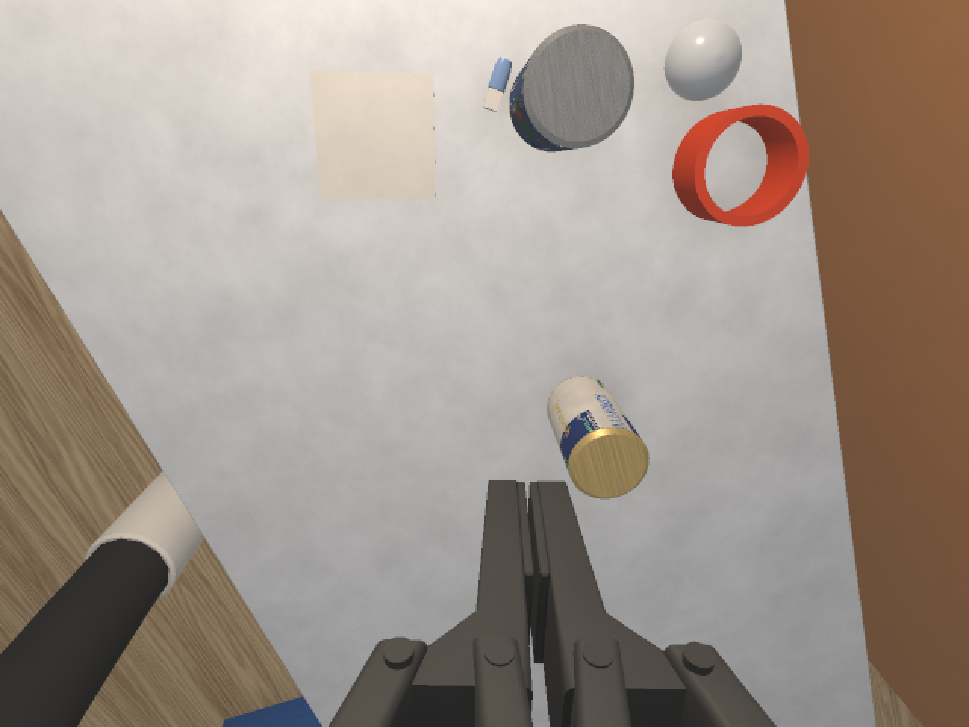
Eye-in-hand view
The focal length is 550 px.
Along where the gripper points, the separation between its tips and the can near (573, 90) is 29.6 cm.
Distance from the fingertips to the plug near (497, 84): 40.9 cm.
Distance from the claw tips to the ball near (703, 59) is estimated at 41.1 cm.
